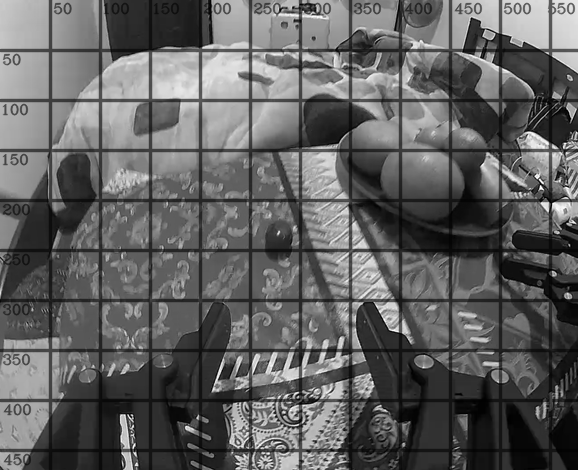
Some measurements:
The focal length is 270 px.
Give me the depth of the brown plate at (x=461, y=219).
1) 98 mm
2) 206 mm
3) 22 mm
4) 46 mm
2
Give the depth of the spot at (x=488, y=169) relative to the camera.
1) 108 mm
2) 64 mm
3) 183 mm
3
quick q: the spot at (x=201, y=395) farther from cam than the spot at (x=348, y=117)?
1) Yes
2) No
2
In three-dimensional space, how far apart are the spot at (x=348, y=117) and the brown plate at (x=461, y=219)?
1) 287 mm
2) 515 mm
1
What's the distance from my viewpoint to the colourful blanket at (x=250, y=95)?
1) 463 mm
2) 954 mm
1
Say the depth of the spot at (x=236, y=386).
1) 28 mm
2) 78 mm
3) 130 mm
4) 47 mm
3
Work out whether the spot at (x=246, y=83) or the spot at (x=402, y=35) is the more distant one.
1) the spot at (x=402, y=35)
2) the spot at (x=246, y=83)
1
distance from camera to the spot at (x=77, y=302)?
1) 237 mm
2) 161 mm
2
